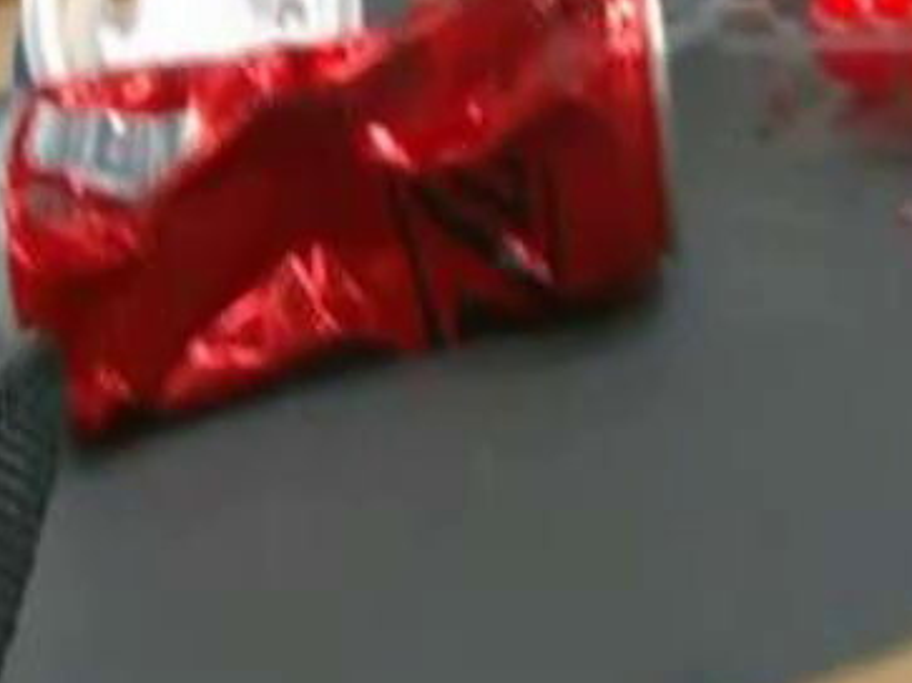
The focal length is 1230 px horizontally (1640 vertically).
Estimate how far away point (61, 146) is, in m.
0.24
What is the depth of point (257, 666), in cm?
19.1
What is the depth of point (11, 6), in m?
0.67
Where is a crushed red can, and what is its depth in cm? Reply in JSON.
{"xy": [224, 224], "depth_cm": 24.3}
